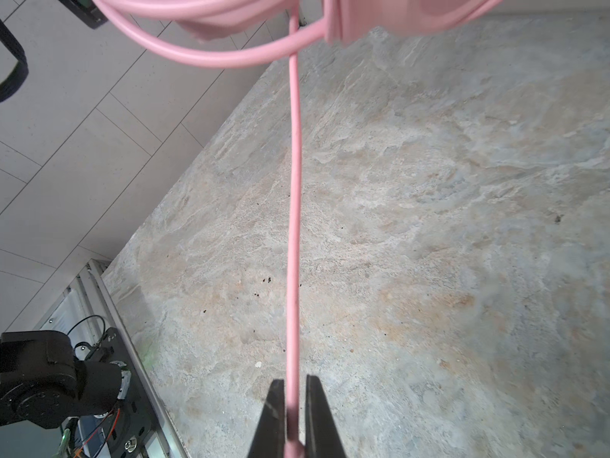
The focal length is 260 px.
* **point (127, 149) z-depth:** 537 mm
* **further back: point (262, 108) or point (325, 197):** point (262, 108)
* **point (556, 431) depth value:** 195 mm
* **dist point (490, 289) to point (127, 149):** 655 mm
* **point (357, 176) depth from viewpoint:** 381 mm
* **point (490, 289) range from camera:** 254 mm
